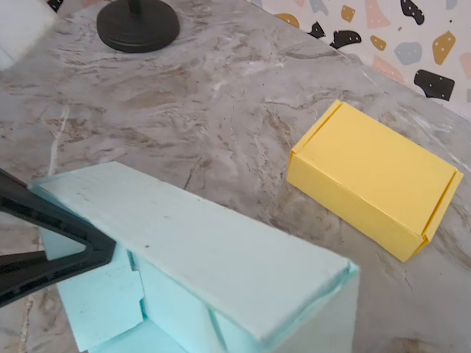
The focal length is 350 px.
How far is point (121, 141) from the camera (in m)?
0.395
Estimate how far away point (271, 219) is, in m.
0.358
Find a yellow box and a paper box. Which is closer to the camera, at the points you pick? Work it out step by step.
Yellow box: pixel (372, 176), depth: about 34.4 cm
Paper box: pixel (218, 303), depth: about 8.5 cm
Comparison: 8.5 < 34.4
Closer: paper box
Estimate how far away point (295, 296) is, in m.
0.086
